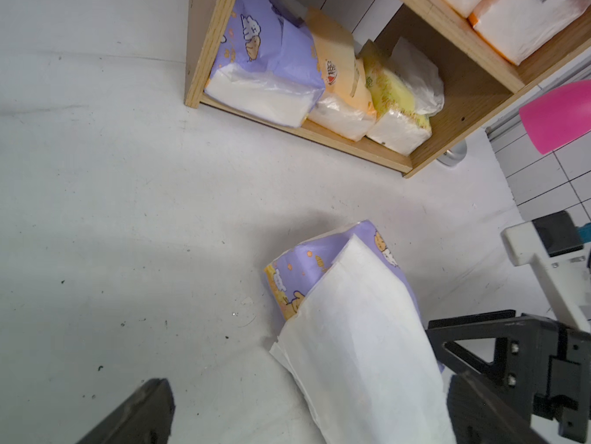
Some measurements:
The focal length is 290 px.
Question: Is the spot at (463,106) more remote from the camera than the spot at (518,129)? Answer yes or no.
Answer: No

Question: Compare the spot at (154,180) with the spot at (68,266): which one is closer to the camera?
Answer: spot at (68,266)

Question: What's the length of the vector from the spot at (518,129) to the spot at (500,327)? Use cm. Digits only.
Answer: 77.7

